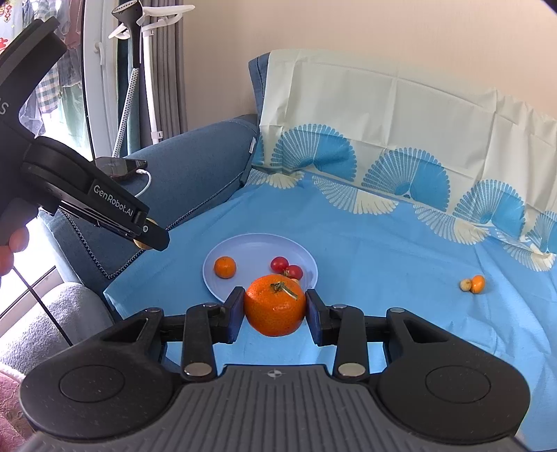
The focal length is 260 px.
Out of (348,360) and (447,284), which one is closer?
(348,360)

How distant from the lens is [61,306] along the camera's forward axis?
25.6cm

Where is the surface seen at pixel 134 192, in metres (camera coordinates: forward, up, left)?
(0.406, 0.073, 0.249)

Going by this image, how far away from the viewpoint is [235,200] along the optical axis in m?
0.621

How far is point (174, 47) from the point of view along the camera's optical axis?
837 millimetres

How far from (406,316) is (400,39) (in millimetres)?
852

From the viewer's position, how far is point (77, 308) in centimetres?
27.0

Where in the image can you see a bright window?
[52, 87]

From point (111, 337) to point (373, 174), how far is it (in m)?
0.733

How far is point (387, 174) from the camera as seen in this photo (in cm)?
67.7

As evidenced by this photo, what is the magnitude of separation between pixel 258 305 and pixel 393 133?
0.685 m

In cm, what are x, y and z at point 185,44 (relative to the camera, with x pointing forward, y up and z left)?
(87.7, 83.6, 40.0)

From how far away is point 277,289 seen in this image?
123 mm

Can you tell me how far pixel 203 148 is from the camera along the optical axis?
599 millimetres

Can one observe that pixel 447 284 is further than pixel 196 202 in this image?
No

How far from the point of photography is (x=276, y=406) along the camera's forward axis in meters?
0.045

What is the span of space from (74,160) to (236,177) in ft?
2.114

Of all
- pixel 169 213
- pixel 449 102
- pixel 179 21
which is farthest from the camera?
pixel 179 21
